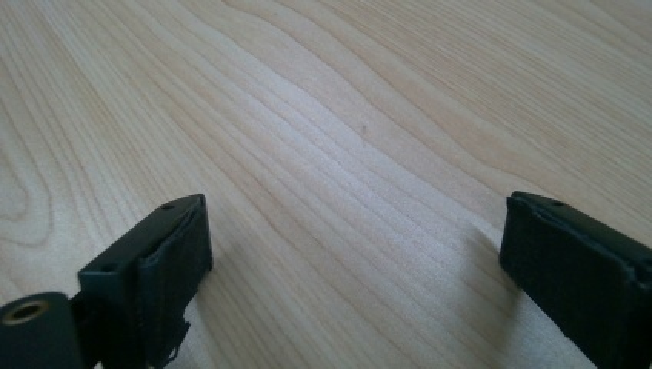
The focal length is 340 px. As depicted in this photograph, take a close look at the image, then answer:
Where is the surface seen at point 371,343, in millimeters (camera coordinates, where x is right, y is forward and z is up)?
(12, 90, -43)

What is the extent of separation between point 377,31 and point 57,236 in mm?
143

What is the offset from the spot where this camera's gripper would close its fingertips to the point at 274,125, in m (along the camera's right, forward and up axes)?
(-0.028, 0.011, 0.028)

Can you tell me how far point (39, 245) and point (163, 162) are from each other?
0.142 ft

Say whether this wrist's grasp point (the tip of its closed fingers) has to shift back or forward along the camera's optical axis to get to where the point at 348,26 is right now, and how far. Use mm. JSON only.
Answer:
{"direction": "forward", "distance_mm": 37}

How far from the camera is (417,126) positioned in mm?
124

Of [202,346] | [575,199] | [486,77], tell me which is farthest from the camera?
[486,77]

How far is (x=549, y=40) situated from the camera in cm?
14.7

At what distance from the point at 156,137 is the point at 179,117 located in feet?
0.037

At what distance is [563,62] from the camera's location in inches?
5.53

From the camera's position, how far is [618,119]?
0.126m

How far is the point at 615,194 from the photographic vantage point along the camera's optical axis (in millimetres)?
111

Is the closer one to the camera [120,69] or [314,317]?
[314,317]

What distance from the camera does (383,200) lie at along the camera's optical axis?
109 millimetres

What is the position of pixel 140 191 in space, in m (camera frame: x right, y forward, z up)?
(-0.061, 0.110, -0.002)

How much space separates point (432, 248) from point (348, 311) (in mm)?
32

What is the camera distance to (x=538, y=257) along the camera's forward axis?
0.246ft

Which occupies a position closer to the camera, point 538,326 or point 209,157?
point 538,326

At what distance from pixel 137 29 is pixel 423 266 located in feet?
0.507

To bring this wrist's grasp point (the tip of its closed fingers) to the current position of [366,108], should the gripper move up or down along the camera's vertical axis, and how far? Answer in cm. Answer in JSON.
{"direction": "up", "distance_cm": 3.5}

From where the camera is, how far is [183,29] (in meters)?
0.148

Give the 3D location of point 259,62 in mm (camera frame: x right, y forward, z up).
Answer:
(-28, 139, 51)

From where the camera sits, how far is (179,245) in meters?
0.067

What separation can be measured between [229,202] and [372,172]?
0.049 metres

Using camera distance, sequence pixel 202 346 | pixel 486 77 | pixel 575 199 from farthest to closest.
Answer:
pixel 486 77, pixel 575 199, pixel 202 346

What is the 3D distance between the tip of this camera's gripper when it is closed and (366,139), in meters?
0.025
